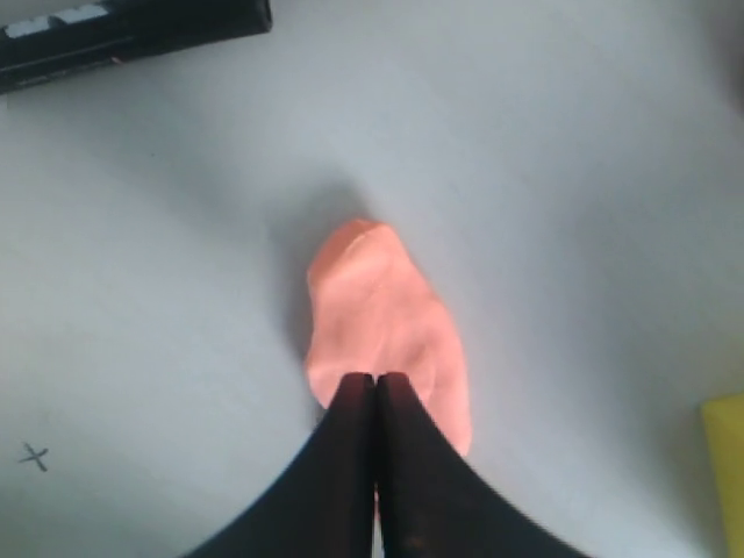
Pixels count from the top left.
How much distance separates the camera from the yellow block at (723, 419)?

Estimated at 143 mm.

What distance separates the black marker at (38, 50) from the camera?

Roughly 135 mm.

